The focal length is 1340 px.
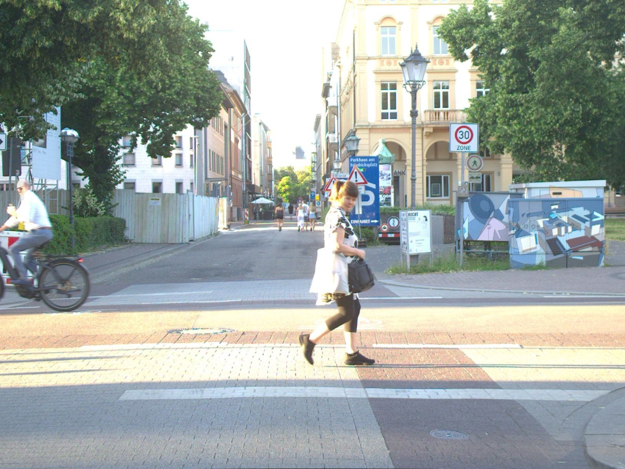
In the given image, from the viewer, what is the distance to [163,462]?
7931mm

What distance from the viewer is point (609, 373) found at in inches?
467

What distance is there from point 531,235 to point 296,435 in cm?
1864

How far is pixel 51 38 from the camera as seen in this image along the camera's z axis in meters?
25.2

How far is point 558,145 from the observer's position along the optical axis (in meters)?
59.3

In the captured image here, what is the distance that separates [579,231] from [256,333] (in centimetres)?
1336

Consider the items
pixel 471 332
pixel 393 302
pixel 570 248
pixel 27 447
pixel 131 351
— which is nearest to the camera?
pixel 27 447

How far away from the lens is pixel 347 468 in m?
7.77

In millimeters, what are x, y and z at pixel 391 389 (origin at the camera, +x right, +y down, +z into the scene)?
(643, 1244, 10839)

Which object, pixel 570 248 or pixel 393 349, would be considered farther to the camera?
pixel 570 248

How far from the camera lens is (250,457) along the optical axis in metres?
8.07

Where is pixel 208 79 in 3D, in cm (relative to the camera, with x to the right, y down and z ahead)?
(-392, -576, 5020)

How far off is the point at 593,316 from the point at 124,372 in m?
6.94

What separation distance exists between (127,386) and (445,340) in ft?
14.5

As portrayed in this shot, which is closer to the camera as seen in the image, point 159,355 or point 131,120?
point 159,355

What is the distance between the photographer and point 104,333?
1515 cm

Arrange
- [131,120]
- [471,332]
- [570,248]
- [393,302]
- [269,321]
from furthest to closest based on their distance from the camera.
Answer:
[131,120]
[570,248]
[393,302]
[269,321]
[471,332]

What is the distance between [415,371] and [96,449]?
14.0ft

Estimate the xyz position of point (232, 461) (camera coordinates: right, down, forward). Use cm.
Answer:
(-48, 135, 799)

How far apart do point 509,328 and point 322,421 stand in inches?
248

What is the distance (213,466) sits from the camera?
7783mm

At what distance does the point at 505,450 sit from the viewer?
8.42m

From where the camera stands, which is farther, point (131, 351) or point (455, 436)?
point (131, 351)
